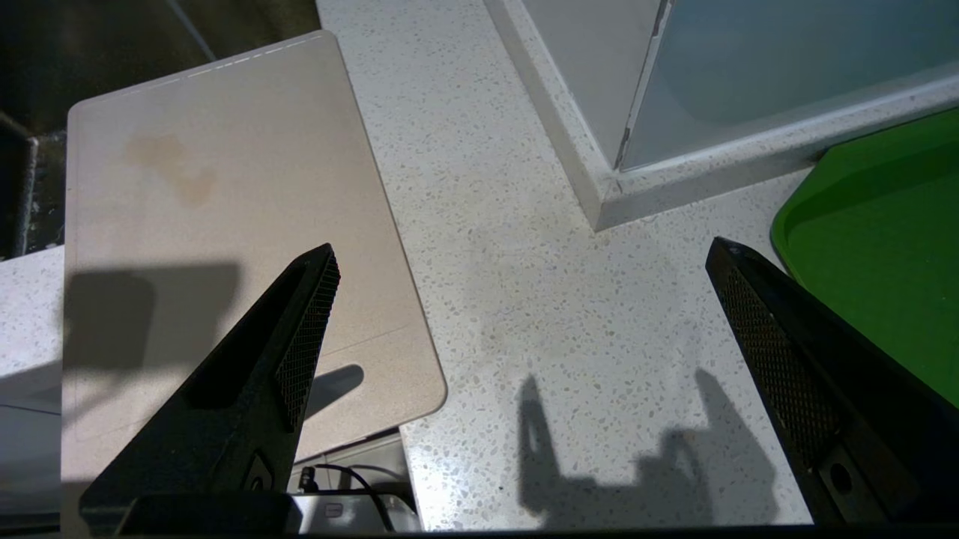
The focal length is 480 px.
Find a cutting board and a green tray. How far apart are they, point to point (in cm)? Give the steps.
Cutting board: at (225, 225), depth ≈ 38.0 cm
Green tray: at (876, 247), depth ≈ 33.7 cm
Difference across the image ≈ 48.3 cm
Depth difference = 38.0 - 33.7 = 4.3 cm
Distance = √(difference across the image² + depth difference²) = √(48.3² + 4.3²) = 48.5 cm
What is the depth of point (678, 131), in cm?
31.0
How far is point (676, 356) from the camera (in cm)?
31.5
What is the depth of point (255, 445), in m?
0.073
